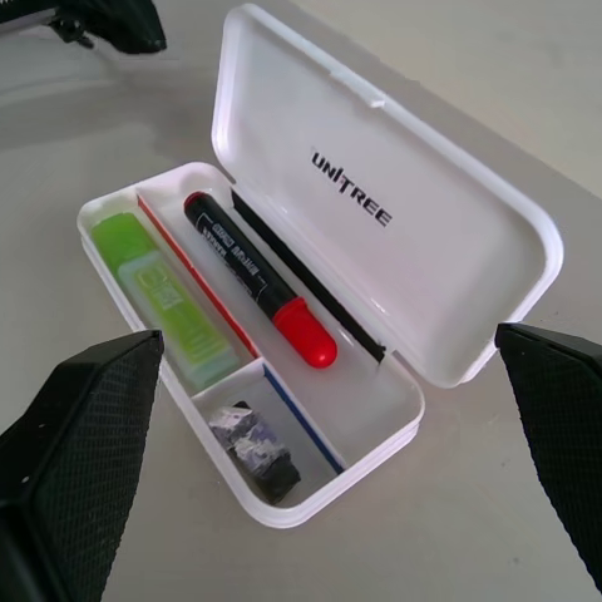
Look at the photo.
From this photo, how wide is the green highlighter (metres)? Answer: ~0.024 metres.
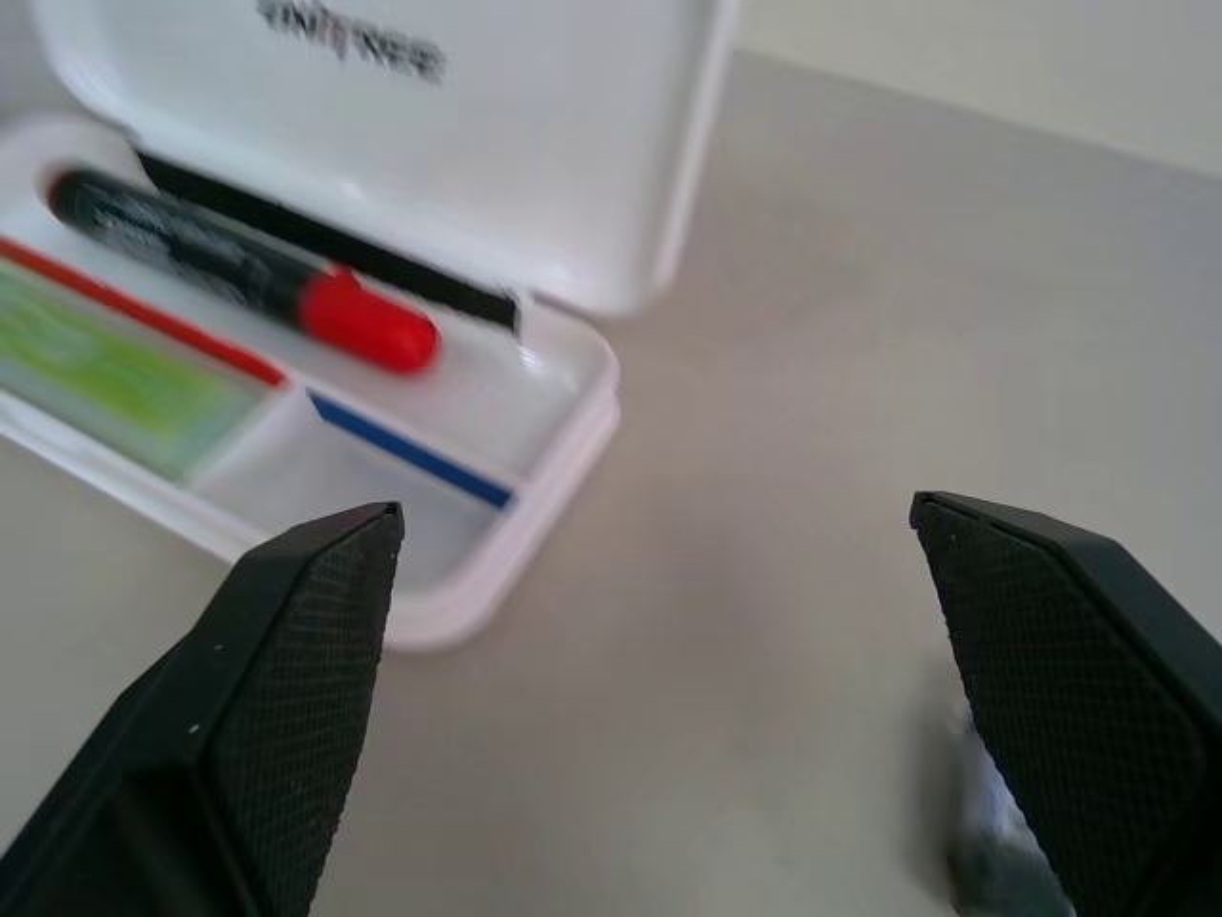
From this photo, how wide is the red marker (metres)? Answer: ~0.018 metres.
